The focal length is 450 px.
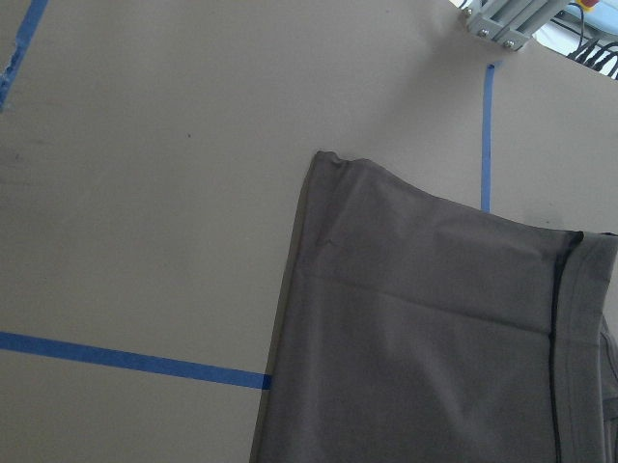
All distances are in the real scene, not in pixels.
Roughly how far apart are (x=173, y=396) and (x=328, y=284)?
0.438 feet

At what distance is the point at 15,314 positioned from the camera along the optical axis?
273 mm

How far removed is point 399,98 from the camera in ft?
1.37

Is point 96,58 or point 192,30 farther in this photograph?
point 192,30

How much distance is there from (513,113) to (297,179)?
254mm

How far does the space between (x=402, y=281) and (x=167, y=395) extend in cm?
19.5

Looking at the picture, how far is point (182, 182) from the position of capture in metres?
0.33

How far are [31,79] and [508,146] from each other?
1.363 ft

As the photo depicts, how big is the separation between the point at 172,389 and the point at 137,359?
2.9cm

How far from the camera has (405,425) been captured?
331 mm

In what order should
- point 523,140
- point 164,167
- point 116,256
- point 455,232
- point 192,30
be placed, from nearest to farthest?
point 116,256, point 164,167, point 192,30, point 455,232, point 523,140

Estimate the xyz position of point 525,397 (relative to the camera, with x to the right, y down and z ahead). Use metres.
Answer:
(0.180, 0.136, 0.372)

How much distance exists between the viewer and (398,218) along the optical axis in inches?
15.03

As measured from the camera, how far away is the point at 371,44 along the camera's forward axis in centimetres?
42.5

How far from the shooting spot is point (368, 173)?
0.38m

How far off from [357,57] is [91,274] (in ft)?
0.96

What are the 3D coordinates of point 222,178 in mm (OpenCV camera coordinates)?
(-66, -42, 340)

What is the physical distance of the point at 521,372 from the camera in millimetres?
378

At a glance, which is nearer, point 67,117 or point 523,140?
point 67,117

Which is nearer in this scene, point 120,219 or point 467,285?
point 120,219

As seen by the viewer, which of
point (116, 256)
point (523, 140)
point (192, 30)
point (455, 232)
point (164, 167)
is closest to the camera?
point (116, 256)

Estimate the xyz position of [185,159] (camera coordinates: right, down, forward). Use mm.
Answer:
(-92, -56, 335)

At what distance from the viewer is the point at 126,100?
332mm
